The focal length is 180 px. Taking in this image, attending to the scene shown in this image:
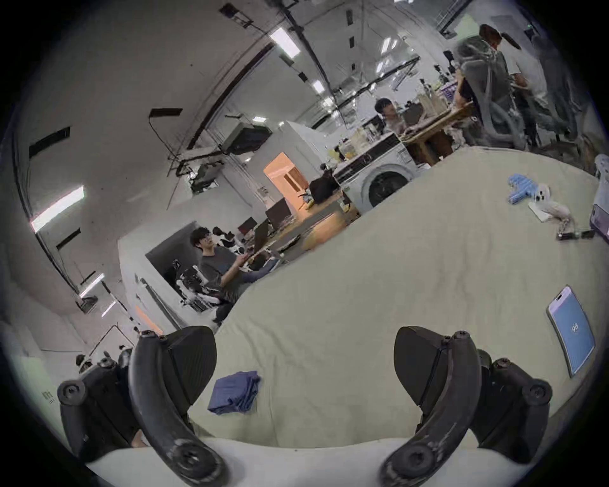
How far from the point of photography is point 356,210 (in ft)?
4.654

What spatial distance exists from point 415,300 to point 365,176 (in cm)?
110.0

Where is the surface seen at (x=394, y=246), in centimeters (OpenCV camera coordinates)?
(31.9, 1.1, 59.0)

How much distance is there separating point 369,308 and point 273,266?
190.2 cm

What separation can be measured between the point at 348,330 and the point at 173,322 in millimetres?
4273

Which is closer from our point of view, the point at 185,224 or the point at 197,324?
the point at 197,324

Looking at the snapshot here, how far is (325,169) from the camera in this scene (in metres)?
2.549

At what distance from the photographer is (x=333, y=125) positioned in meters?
6.944

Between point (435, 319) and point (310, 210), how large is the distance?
4.074 ft

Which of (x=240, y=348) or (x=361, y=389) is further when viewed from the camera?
(x=240, y=348)

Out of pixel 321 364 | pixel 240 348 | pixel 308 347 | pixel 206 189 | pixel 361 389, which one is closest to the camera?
pixel 361 389

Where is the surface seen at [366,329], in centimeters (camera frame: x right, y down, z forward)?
(15.4, 21.3, 40.1)

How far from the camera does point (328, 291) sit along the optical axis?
669 mm

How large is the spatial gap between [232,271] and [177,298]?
3.000 meters

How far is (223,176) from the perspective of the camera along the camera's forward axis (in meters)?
6.033

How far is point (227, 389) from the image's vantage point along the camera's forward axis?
48.1cm

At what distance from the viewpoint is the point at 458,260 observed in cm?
33.5

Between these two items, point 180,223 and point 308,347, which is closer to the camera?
point 308,347

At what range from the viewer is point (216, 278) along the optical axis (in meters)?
1.658

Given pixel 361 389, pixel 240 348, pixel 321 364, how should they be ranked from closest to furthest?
pixel 361 389, pixel 321 364, pixel 240 348

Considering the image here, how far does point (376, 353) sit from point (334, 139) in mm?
8505

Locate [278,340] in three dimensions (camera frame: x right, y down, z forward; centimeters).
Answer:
(-9.6, 35.8, 60.7)

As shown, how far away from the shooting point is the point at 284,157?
6.059m
